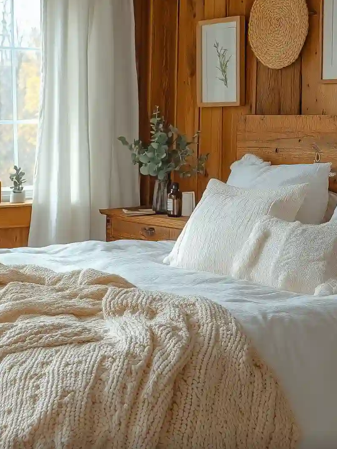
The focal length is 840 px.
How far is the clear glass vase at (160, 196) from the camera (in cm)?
470.3
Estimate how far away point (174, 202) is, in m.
4.51
